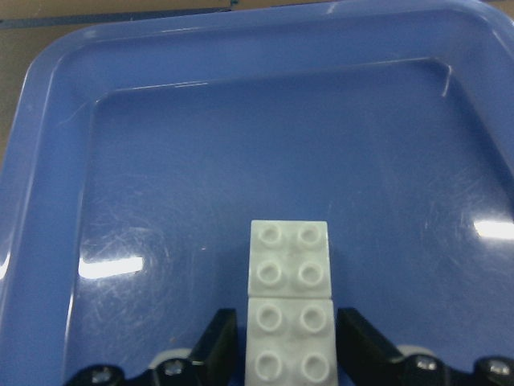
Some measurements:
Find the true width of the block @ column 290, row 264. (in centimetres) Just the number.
3.1
